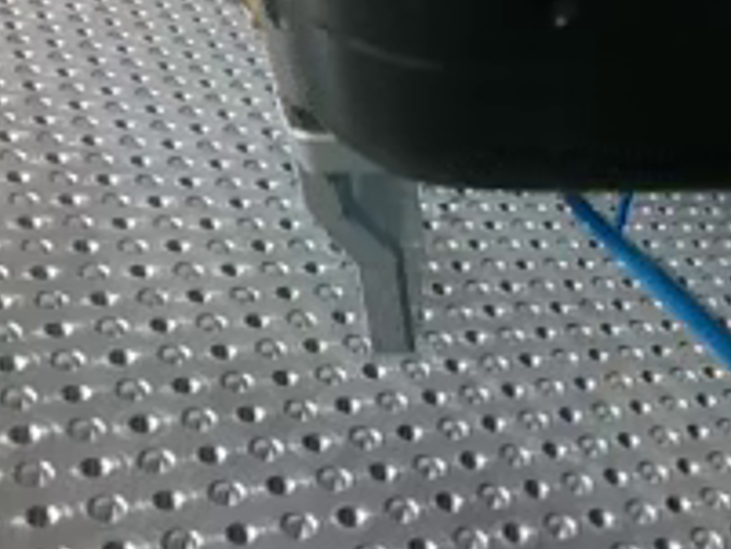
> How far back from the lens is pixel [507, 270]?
41.5 cm
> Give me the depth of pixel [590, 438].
34.0 cm
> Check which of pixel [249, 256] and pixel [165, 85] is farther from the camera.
Pixel [165, 85]
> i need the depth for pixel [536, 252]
43.3 cm
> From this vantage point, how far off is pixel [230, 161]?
43.9 cm
